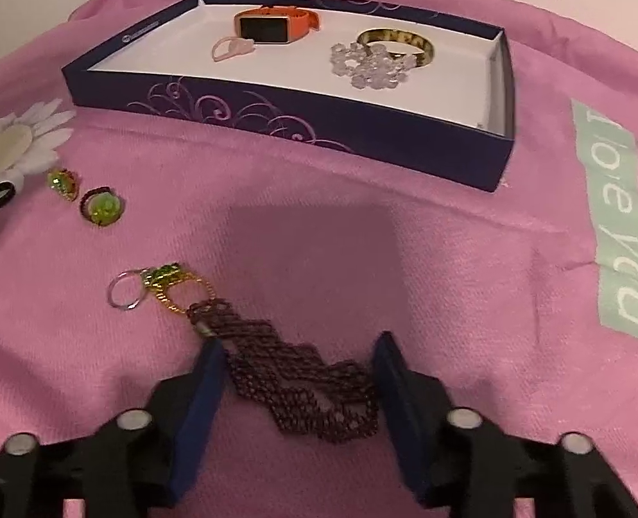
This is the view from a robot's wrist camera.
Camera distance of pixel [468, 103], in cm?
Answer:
~23.0 centimetres
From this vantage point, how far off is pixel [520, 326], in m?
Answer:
~0.133 metres
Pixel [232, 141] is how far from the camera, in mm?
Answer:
~202 millimetres
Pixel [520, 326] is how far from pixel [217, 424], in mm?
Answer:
~113 millimetres
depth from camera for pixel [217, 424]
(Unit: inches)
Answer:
~4.4 inches
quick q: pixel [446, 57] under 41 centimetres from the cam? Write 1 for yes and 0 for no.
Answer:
1
